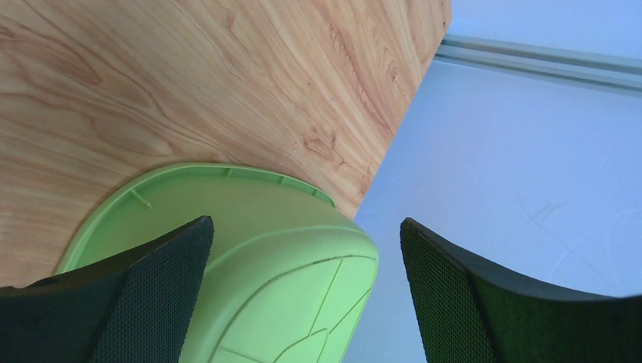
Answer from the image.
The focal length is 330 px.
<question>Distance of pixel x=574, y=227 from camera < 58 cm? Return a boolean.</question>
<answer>True</answer>
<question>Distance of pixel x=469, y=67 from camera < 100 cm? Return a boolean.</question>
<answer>True</answer>
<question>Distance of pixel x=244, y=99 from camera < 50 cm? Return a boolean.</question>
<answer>True</answer>
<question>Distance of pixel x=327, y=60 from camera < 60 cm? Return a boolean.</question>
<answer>True</answer>
